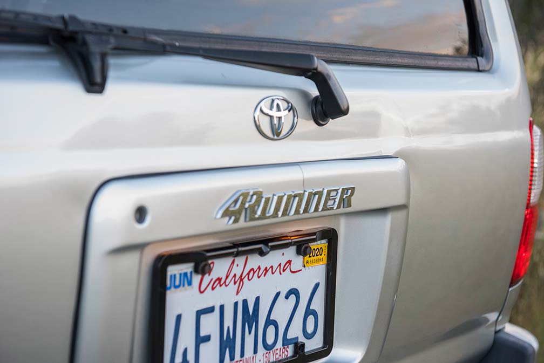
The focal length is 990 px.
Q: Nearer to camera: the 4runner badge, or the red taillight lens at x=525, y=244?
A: the 4runner badge
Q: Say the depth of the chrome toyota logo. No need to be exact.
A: 134 cm
